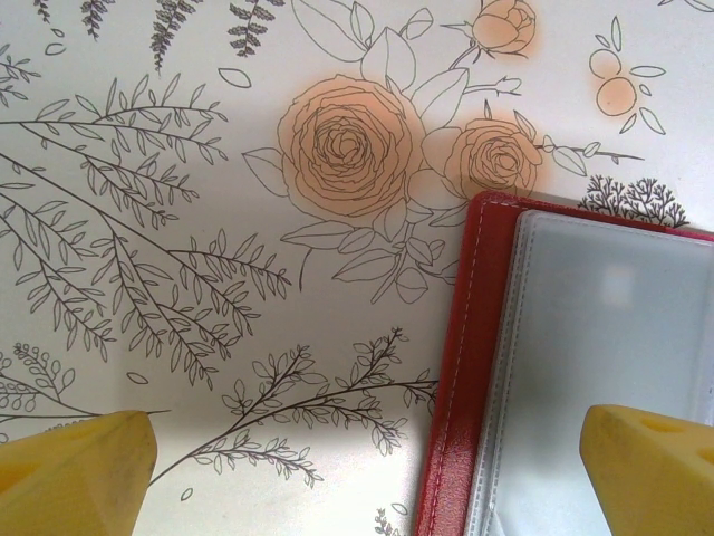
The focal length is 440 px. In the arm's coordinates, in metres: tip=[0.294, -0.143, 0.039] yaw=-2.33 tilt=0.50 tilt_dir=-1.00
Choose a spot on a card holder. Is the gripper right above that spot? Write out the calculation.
Card holder: pixel (608, 302)
Where the gripper would land: (356, 396)
Offset right in the image ≈ 0.071 m
Offset up in the image ≈ 0.024 m
Image right, in the arm's axes = (cos(yaw), sin(yaw)) = (cos(-2.33), sin(-2.33)) = (-0.688, -0.725)
Image up, in the arm's axes = (-sin(yaw), cos(yaw)) = (0.725, -0.688)
Move = offset right × image right + offset up × image up = 0.071 × (-0.688, -0.725) + 0.024 × (0.725, -0.688) = (-0.031, -0.068) m
New position = tip + move = (0.294, -0.143) + (-0.031, -0.068) = (0.263, -0.211) m
Distance to move = √((-0.031)² + (-0.068)²) = 0.075 m
Lined up (within 0.02 m)? 0.075 ≥ 0.02, so no
